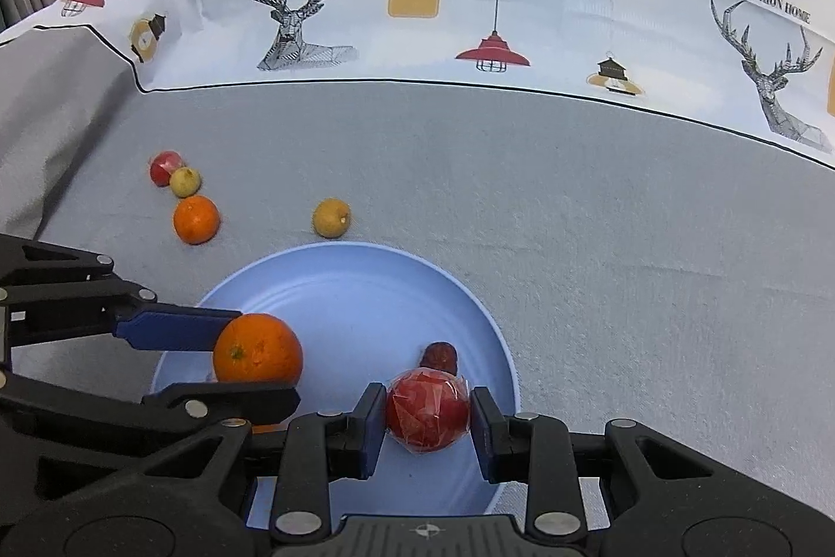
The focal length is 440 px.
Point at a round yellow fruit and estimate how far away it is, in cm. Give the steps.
Location: (333, 215)
Edges: (312, 218), (350, 218)
Size in pixels = 350 − 312 = 38 px
Actual size ≈ 2.7 cm
Distance = focal length × actual size / size in pixels = 440 × 2.7 / 38 = 31.3 cm
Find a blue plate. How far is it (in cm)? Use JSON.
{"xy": [362, 308], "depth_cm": 25.9}
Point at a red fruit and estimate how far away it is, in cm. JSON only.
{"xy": [167, 163], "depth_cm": 32.5}
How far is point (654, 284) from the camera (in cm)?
26.8
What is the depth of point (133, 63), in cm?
39.1
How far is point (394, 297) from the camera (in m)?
0.259
